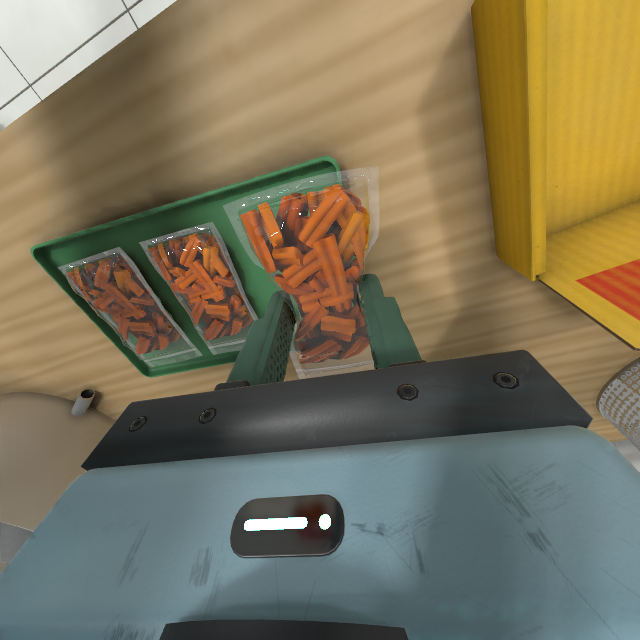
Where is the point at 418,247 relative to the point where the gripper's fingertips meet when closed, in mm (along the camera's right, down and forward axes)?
(85, -51, 73)

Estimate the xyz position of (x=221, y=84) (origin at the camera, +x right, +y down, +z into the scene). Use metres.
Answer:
(-0.065, -0.156, 0.167)

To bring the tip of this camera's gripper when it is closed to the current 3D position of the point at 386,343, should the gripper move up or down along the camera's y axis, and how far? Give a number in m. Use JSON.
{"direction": "down", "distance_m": 0.022}

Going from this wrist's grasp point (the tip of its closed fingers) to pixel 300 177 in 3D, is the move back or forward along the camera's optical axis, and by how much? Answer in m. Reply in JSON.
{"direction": "forward", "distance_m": 0.041}

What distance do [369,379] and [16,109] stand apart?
4.642ft

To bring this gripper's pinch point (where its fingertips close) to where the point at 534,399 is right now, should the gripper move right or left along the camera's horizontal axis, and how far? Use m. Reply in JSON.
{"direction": "right", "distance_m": 0.039}

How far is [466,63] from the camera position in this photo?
159 mm

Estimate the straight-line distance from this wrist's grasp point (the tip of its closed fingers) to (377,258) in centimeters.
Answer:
10.3

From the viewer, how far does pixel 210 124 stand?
17.9cm

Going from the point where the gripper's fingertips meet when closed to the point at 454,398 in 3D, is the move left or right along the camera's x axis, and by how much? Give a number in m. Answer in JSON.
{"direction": "right", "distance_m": 0.025}

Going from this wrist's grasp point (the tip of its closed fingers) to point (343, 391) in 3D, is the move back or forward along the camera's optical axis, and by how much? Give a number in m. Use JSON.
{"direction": "back", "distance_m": 0.090}

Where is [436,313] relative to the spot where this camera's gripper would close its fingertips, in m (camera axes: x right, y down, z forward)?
(0.119, 0.007, 0.112)

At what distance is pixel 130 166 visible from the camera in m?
0.195

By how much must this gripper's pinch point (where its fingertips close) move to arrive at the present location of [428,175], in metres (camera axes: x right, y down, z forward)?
(0.080, -0.097, 0.042)

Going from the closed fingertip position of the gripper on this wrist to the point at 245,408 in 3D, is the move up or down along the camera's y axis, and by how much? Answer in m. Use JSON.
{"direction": "down", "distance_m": 0.037}

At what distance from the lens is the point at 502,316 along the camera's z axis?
0.265m

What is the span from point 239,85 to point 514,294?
0.291 metres

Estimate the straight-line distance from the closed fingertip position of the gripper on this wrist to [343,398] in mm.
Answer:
98

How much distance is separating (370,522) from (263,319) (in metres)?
0.098

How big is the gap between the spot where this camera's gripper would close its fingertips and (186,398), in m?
0.097
